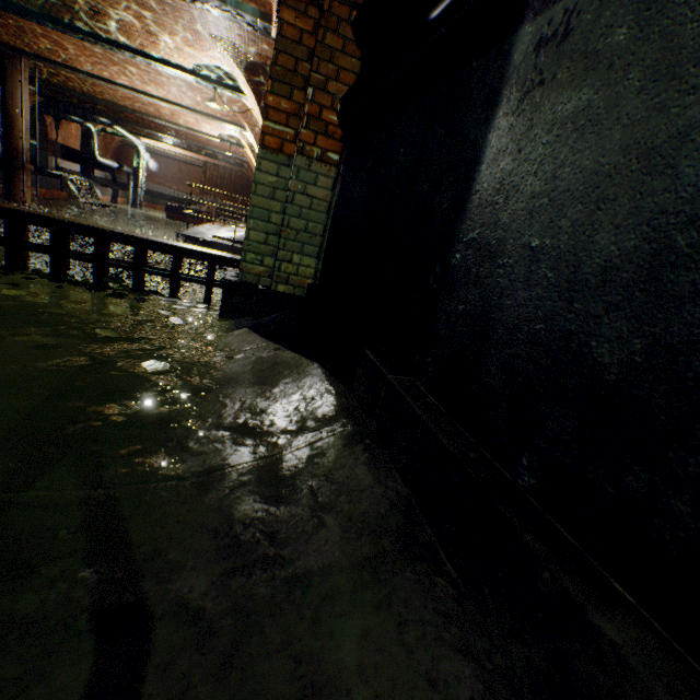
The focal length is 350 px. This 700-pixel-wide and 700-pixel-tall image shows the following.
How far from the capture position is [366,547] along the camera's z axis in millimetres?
908

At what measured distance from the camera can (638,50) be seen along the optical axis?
2.33 ft

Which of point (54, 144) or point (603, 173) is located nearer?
point (603, 173)

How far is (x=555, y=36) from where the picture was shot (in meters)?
0.92

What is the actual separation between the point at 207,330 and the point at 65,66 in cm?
1753

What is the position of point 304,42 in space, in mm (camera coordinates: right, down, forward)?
(-345, -2338, 2658)

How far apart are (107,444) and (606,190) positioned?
5.98ft

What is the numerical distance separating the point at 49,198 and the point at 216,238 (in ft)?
62.1

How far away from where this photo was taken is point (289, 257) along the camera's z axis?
303cm

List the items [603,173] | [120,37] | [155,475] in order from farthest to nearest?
1. [120,37]
2. [155,475]
3. [603,173]

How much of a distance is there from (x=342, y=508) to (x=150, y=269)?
3.05 metres

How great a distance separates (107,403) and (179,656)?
1.30m

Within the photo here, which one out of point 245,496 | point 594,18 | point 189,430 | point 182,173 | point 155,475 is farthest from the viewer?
point 182,173

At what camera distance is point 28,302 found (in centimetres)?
298

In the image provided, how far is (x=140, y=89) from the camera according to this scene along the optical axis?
45.5ft

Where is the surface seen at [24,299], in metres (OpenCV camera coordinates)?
(-2.81, -0.44, 3.02)

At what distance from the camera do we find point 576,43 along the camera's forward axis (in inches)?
33.7

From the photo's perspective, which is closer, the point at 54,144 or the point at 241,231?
the point at 241,231

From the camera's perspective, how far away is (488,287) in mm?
1037

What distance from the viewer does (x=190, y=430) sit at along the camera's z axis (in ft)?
5.14

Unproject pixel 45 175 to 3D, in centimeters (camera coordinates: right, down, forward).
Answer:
(-1916, -1097, 2202)

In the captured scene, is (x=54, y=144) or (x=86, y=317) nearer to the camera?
(x=86, y=317)

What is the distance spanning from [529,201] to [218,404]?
5.16 ft
